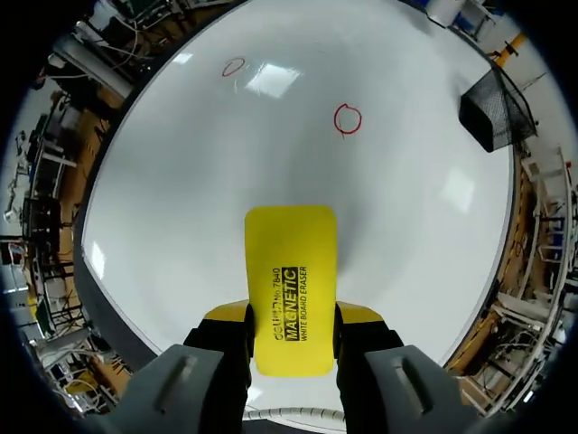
How far from the camera would you say the point at (433, 294) is?
A) 10 centimeters
B) 14 centimeters
Answer: B
Which one's further back, the point at (302, 181) or the point at (276, 308)?
A) the point at (276, 308)
B) the point at (302, 181)
Answer: B
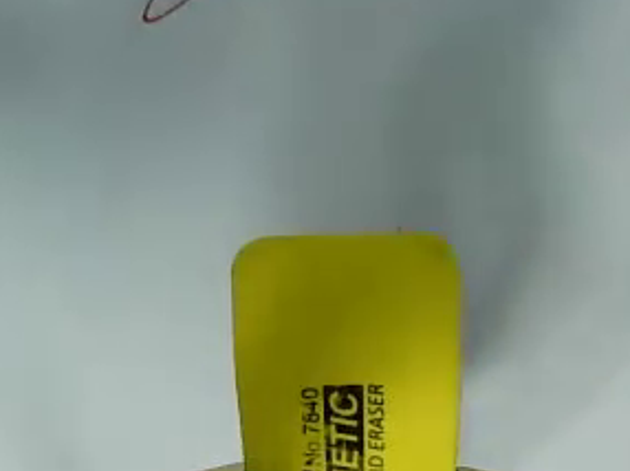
How far from the camera would you say the eraser @ (346, 331) is?
A) 9 centimeters
B) 5 centimeters
Answer: A
Which one's further back, the point at (5, 117) or the point at (604, 62)?
A) the point at (5, 117)
B) the point at (604, 62)
Answer: A
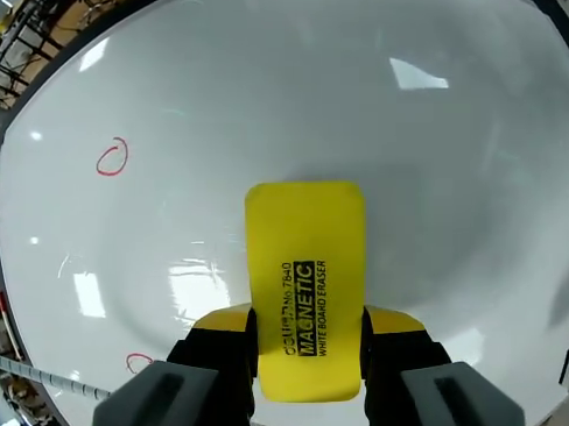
How far from the camera would you say the point at (196, 262) is?
A) 24 centimeters
B) 13 centimeters
Answer: B
Which one's further back, the yellow eraser @ (306, 268) or the point at (243, 133)?
A) the point at (243, 133)
B) the yellow eraser @ (306, 268)
Answer: A
